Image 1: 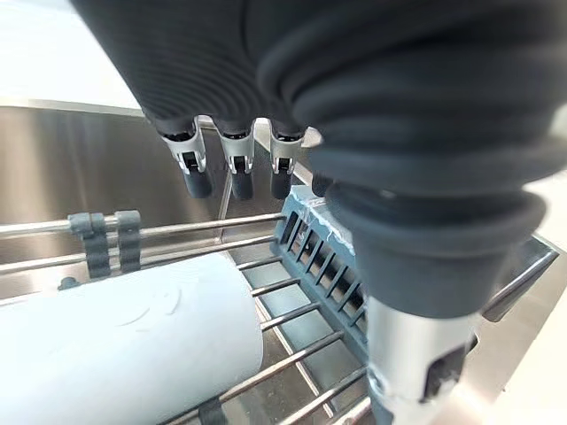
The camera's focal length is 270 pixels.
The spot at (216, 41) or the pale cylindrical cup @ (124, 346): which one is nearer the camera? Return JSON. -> {"value": "spot at (216, 41)"}
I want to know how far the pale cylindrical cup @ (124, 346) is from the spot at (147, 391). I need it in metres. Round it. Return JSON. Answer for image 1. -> {"value_m": 0.02}
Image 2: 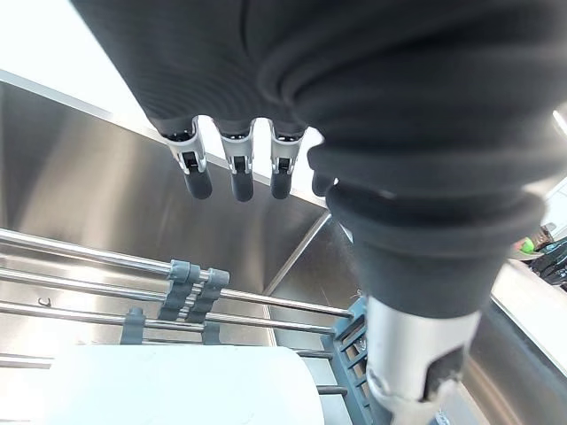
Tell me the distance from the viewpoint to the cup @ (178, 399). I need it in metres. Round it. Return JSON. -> {"value_m": 0.13}
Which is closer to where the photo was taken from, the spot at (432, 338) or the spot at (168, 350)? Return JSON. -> {"value": "spot at (432, 338)"}
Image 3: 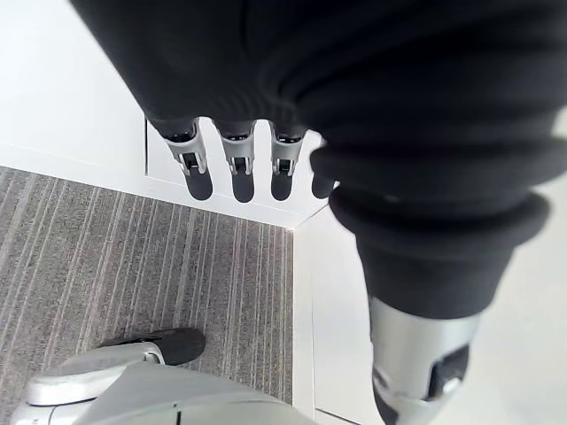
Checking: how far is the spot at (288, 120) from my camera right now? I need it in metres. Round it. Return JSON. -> {"value_m": 0.08}
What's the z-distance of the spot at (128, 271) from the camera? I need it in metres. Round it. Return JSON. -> {"value_m": 0.55}
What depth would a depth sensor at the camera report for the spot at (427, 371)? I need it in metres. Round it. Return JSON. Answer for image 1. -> {"value_m": 0.07}
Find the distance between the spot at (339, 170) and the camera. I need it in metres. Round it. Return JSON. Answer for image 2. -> {"value_m": 0.07}
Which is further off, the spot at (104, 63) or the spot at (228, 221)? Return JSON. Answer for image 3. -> {"value": "spot at (228, 221)"}
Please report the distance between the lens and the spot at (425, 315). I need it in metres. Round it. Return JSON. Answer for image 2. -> {"value_m": 0.07}
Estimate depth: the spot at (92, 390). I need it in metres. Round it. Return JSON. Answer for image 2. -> {"value_m": 0.12}
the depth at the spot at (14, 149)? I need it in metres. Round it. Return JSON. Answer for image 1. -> {"value_m": 0.26}
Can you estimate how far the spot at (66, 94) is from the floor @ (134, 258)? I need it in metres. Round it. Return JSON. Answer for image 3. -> {"value_m": 0.33}
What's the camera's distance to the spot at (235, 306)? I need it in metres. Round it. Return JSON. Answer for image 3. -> {"value_m": 0.61}
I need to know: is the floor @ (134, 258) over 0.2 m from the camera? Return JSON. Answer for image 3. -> {"value": true}
